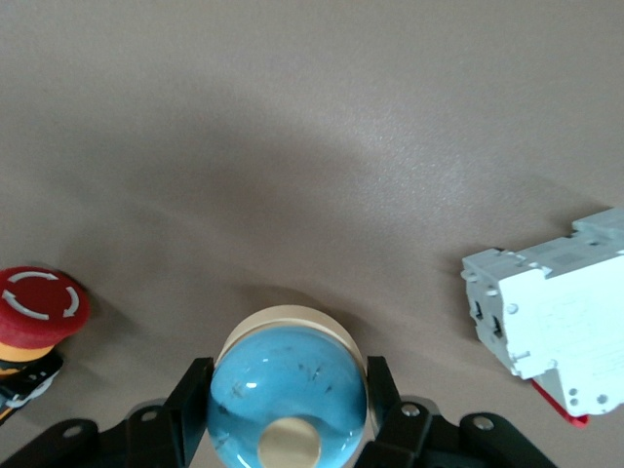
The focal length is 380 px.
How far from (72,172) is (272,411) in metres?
0.129

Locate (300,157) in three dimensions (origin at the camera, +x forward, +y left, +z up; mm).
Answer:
(160, 6, 33)

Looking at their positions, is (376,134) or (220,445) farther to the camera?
(376,134)

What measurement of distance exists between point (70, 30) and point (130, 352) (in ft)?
0.458

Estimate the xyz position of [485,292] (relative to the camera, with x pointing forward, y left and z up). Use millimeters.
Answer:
(147, -67, -22)

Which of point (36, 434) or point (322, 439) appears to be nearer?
point (322, 439)

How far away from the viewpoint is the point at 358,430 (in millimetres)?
131

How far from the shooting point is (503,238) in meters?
0.169

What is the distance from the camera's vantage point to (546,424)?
18.7 centimetres

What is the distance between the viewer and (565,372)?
144mm

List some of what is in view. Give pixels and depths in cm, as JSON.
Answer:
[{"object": "blue bell", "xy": [288, 391], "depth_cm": 12.2}]

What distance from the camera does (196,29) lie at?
15.0 cm

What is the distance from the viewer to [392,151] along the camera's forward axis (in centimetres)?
16.1

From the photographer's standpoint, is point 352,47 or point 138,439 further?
point 352,47

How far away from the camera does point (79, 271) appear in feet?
0.553

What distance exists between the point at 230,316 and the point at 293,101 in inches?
3.89

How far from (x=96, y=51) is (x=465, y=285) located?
0.186 metres

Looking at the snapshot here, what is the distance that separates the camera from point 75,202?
16.2 cm
